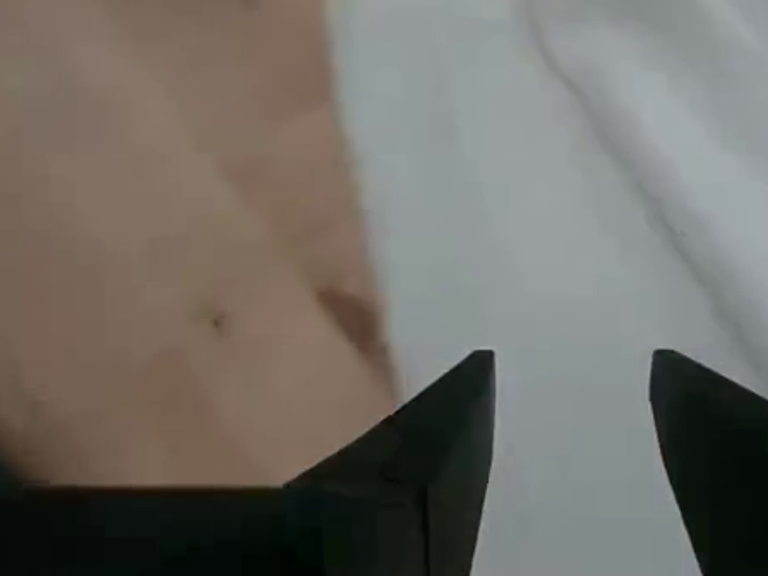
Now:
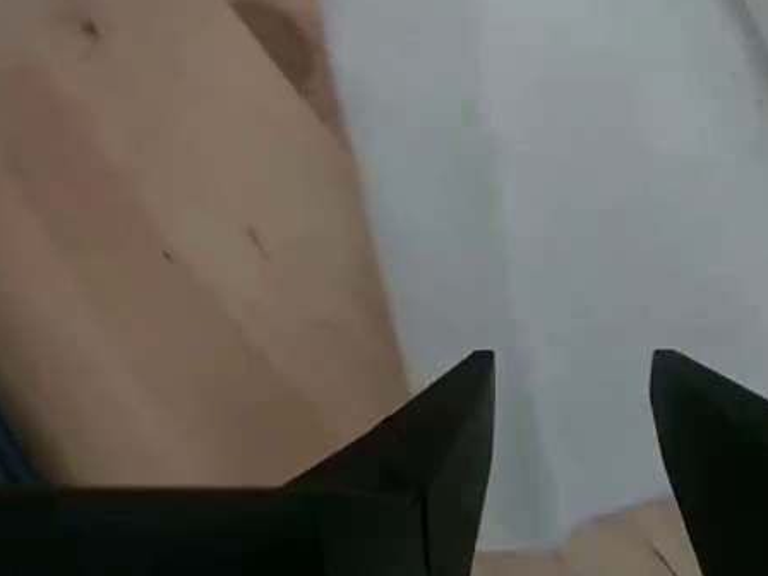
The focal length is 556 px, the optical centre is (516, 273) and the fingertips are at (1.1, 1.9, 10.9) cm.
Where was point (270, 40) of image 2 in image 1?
[340, 312]
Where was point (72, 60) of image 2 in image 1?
[204, 345]
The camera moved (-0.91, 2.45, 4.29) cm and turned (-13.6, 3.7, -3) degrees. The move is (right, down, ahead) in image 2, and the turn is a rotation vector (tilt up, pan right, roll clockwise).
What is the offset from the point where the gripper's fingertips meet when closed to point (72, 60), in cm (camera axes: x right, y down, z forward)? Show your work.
In image 1: (204, 345)
Lens distortion: small
Without the rotation = (204, 345) rotated by (13.6, -3.7, 3) degrees = (155, 194)
Shift in y = 194 − 60 = 134 px
Pixels from centre = 194 − 273 = -79 px
Depth = (focal length × move down − pixels from centre × move ahead) / shift = (556 × 2.45 − (-79) × 4.29) / 134 = (1362.2 − (-338.91)) / 134 = 1701.11 / 134 = 12.7 cm
Right of the camera ≈ -10.3 cm
Down from the camera ≈ -4.9 cm
From the fingertips = (right, down, depth) − fingertips = (-10.3, -4.9, 12.7) − (1.1, 1.9, 10.9) = (-11.4, -6.8, 1.8) cm
Would the fingertips close on that exact spot? no
